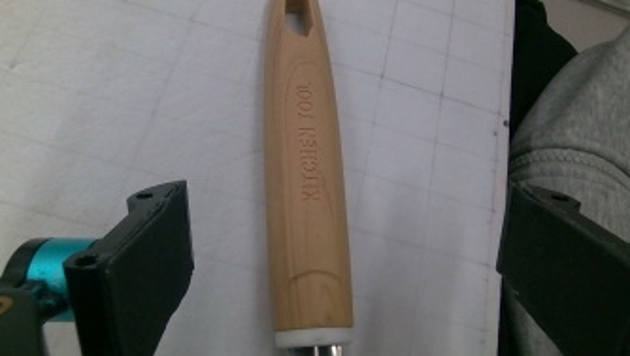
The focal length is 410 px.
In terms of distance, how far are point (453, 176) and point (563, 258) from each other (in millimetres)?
68

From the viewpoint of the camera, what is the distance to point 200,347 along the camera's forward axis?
11.1 cm

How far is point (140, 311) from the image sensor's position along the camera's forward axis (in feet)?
0.225

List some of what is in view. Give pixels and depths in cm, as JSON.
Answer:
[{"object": "wooden handle", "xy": [306, 157], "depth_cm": 11.7}, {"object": "counter", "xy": [27, 72], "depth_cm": 12.9}]

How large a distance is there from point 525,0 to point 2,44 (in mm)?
325

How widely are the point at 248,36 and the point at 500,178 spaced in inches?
4.12

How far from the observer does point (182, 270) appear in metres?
0.089

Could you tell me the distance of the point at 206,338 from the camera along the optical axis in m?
0.112

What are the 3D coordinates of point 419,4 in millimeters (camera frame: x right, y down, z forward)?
(43, -71, 170)

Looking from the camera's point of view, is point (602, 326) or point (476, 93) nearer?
point (602, 326)

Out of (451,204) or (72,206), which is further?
(451,204)

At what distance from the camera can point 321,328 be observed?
102 mm

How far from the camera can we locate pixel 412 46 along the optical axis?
0.161m

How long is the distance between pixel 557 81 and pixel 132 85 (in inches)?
9.87

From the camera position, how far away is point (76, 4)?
0.462 feet

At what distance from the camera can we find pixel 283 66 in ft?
0.428

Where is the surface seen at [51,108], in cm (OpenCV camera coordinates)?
(-8.3, -2.2, 12.7)

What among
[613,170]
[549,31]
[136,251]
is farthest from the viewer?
[549,31]
